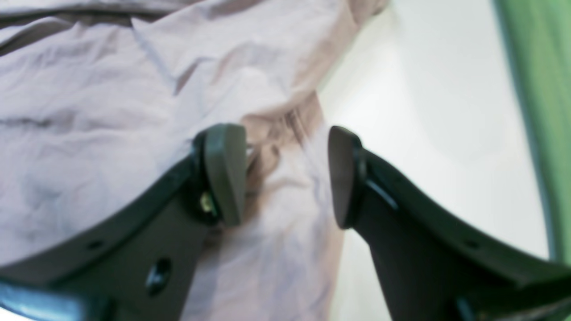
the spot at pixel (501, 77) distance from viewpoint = 0.208 meters.
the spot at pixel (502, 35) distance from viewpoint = 0.219 meters.
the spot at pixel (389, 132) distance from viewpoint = 0.196 meters.
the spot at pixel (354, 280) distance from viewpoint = 0.164 meters.
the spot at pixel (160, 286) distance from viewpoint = 0.069 meters.
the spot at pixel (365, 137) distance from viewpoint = 0.195 meters.
